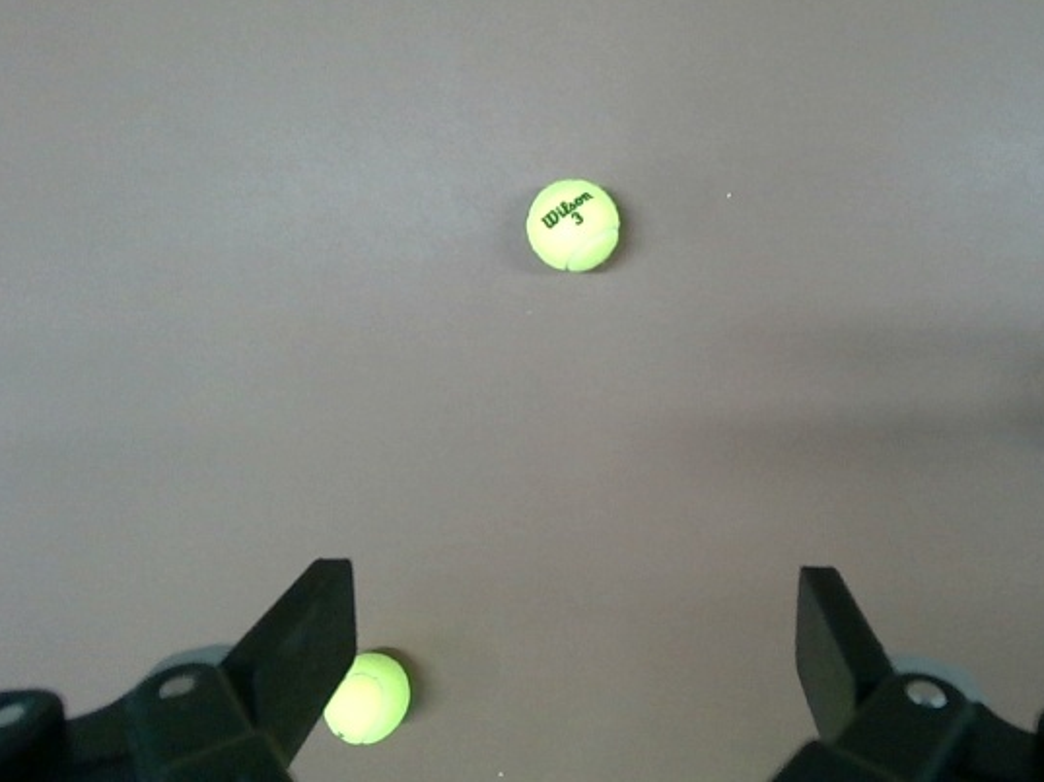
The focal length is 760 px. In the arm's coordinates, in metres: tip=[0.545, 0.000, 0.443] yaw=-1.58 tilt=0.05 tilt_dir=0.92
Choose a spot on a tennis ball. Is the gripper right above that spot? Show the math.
Tennis ball: pixel (572, 218)
Spot straight below the gripper: (635, 368)
Gap right in the picture ≈ -0.041 m
Gap up in the picture ≈ 0.116 m
Picture right, in the arm's axes = (cos(yaw), sin(yaw)) = (cos(-1.58), sin(-1.58)) = (-0.009, -1.000)
Picture up, in the arm's axes = (-sin(yaw), cos(yaw)) = (1.000, -0.009)
Move = gap right × picture right + gap up × picture up = -0.041 × (-0.009, -1.000) + 0.116 × (1.000, -0.009) = (0.116, 0.040) m
New position = tip + move = (0.545, 0.000) + (0.116, 0.040) = (0.661, 0.040) m
Length of the move = √(0.116² + 0.040²) = 0.123 m
Lined up (within 0.02 m)? 0.123 ≥ 0.02, so no
